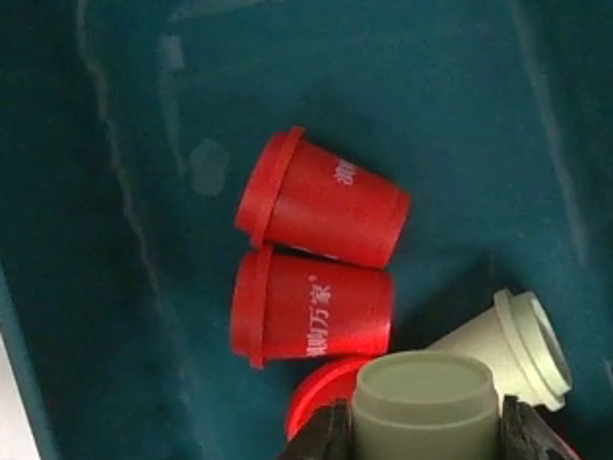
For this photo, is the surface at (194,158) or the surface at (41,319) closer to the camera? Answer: the surface at (41,319)
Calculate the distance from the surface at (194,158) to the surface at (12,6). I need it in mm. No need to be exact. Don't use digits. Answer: sixty-four millimetres
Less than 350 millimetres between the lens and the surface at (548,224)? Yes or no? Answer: yes
